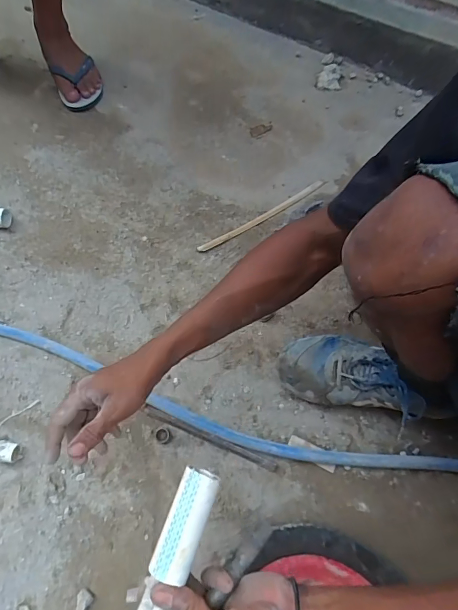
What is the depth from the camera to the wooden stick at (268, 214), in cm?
76.9
